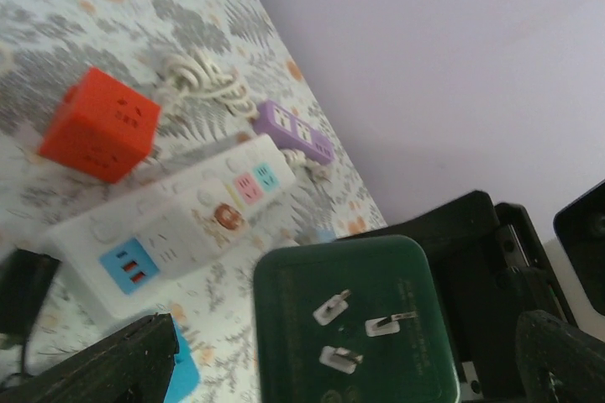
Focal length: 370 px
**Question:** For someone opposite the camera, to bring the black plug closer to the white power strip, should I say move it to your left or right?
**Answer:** left

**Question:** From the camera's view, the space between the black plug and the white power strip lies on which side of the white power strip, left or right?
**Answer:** left

